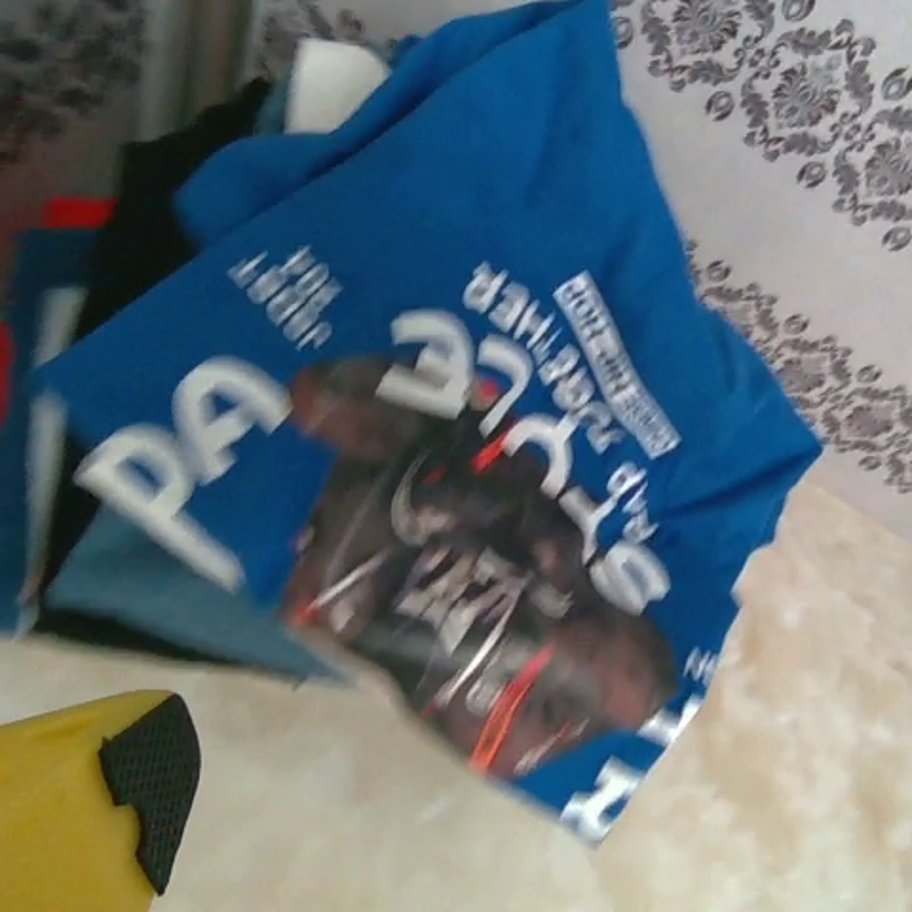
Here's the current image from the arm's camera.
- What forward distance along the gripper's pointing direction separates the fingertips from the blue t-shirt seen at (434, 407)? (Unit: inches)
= 6.3
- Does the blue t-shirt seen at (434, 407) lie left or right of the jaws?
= left
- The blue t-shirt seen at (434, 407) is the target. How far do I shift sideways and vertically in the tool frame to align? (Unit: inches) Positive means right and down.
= (-1.7, 0.8)
